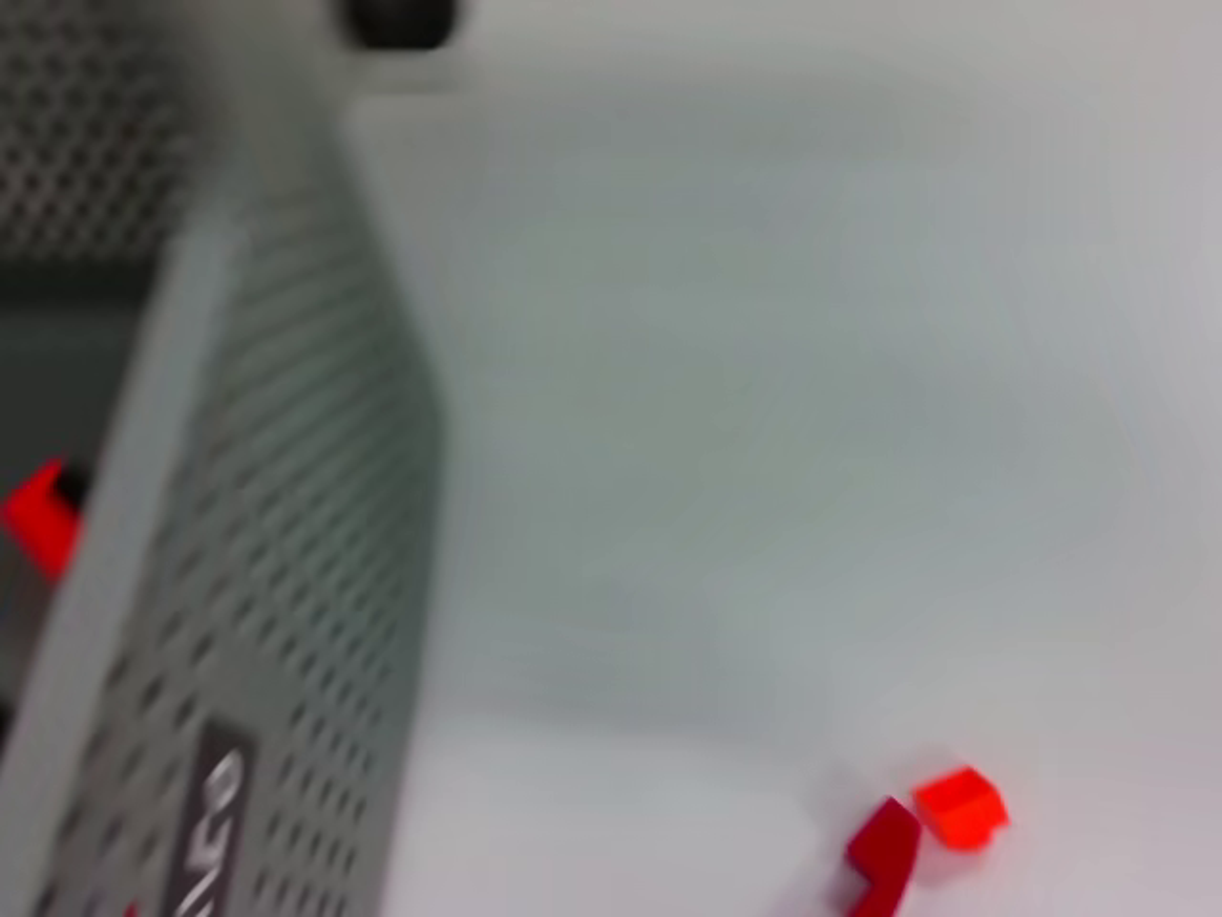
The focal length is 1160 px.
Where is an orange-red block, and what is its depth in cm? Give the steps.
Location: (961, 807)
Endpoints: (929, 828), (999, 793)
Apparent span = √((999 - 929)² + (828 - 793)²) = 78 px
Physical span ≈ 1.7 cm
Distance from the camera = focal length × physical span / apparent span = 1160 × 1.7 / 78 = 25.3 cm
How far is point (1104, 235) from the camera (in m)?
0.339
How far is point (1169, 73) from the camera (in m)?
0.363
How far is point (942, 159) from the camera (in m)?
0.360
